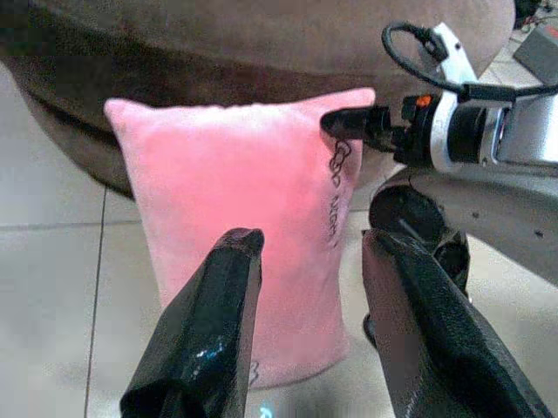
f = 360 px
Compare the depth of point (72, 279) and point (248, 79); which is closer to the camera?
=> Should be point (248, 79).
Give me the depth of point (272, 16).
=> Estimated at 34.3 centimetres.
Is it point (398, 142) or point (461, 29) that's farther from the camera?
=> Point (461, 29) lies farther out.
Does point (136, 94) lie farther from the camera than point (439, 333)? Write 1 for yes and 0 for no.
=> 1
